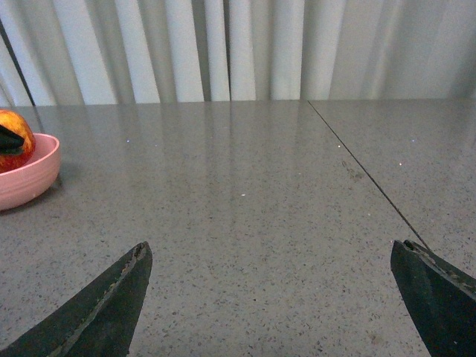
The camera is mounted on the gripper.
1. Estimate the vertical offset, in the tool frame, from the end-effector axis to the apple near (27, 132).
5.7 cm down
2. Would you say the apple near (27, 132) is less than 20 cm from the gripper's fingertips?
nope
